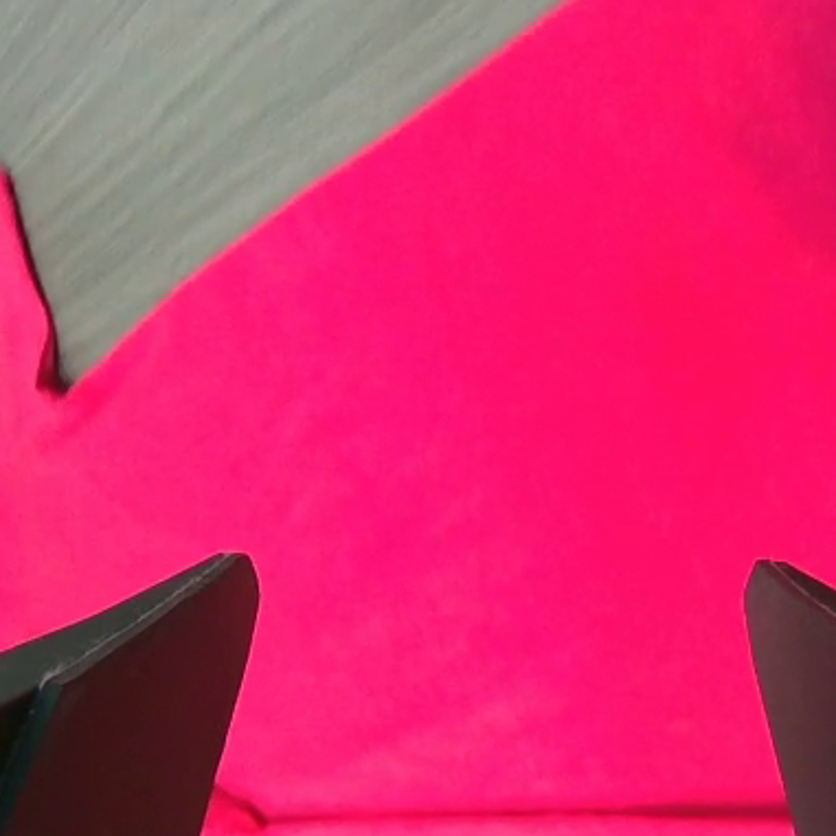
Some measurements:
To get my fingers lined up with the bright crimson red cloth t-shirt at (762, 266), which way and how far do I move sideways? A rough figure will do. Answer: 69 millimetres to the right
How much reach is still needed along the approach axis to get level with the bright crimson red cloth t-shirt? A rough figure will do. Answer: 106 millimetres
